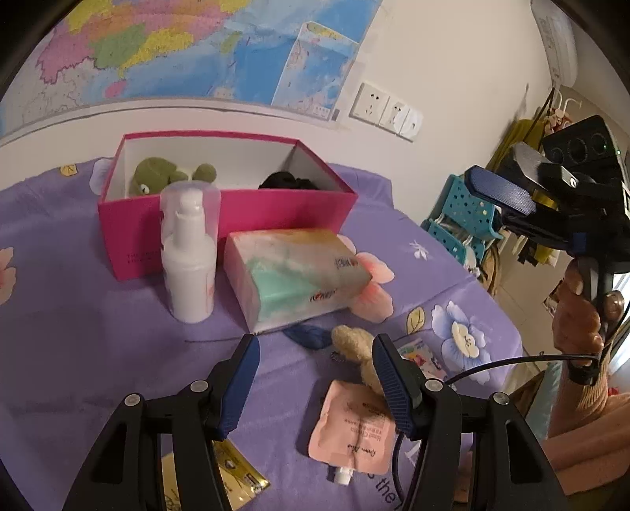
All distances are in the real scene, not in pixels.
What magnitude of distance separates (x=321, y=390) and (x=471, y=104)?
93.6 centimetres

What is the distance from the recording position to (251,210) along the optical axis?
0.726 feet

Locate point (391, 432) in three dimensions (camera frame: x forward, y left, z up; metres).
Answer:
(0.170, -0.065, -0.134)

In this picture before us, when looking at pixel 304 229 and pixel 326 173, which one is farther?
pixel 326 173

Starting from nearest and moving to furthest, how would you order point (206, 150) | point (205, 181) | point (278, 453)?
point (278, 453) < point (205, 181) < point (206, 150)

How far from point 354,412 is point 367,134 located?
1.817 feet

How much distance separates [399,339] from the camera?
0.263 meters

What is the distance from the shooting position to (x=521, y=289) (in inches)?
43.70

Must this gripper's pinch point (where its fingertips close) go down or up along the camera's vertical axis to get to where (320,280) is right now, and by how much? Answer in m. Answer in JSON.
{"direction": "up", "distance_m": 0.031}

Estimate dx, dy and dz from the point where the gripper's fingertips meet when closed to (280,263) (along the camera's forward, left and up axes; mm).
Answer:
(75, 29, 46)

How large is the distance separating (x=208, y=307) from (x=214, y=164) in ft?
0.800

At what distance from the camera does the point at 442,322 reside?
311 mm

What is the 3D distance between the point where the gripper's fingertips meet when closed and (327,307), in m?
0.111

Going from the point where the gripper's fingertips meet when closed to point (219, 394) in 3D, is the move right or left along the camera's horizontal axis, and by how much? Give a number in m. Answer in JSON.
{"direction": "left", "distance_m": 0.034}

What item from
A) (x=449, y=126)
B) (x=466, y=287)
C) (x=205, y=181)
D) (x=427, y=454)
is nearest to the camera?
(x=427, y=454)

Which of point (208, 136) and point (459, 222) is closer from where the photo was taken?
point (208, 136)

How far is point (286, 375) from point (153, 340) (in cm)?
11.8

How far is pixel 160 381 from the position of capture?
0.479ft

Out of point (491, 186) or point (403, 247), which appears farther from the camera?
point (403, 247)

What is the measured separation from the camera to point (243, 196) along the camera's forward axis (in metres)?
0.205

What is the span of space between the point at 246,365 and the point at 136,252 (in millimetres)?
171

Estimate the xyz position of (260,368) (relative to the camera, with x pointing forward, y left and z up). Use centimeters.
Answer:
(18.8, 4.6, -7.6)

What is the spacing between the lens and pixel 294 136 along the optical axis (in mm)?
418

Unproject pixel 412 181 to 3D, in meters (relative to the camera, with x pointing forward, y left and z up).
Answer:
(0.701, -0.312, 0.309)

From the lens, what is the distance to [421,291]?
0.352 metres

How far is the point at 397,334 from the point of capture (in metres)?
0.268

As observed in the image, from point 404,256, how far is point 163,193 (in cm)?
38.7
